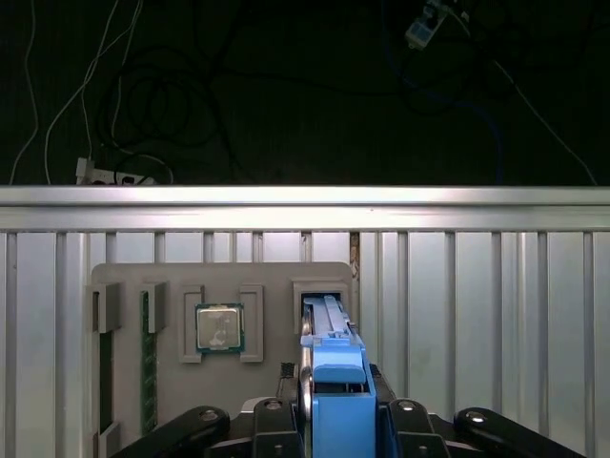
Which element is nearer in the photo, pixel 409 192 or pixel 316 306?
pixel 316 306

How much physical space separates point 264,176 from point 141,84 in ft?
1.53

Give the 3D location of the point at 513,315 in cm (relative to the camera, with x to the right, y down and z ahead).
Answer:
(17.6, 6.9, 31.6)

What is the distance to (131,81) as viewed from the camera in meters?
1.13

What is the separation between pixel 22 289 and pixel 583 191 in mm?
472

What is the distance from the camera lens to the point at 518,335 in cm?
31.6

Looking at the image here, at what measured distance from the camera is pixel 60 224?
30.4 cm

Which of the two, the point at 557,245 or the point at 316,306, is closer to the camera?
the point at 316,306

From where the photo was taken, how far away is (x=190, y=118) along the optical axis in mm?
1137

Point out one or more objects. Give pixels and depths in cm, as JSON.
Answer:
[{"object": "grey holder tray", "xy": [267, 277], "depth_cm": 29.9}, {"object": "disk", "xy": [338, 382], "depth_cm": 13.1}, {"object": "processor chip", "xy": [220, 327], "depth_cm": 28.6}]

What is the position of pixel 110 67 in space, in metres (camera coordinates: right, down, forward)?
(-0.592, -0.507, 1.134)

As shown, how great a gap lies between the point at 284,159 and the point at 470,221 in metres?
0.88

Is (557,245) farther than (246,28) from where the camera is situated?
No

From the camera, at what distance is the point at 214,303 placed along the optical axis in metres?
0.29

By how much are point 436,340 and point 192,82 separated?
3.570 feet

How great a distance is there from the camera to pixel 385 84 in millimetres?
1158

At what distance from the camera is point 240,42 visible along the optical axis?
1.14 metres

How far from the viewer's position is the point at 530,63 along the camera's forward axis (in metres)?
1.18
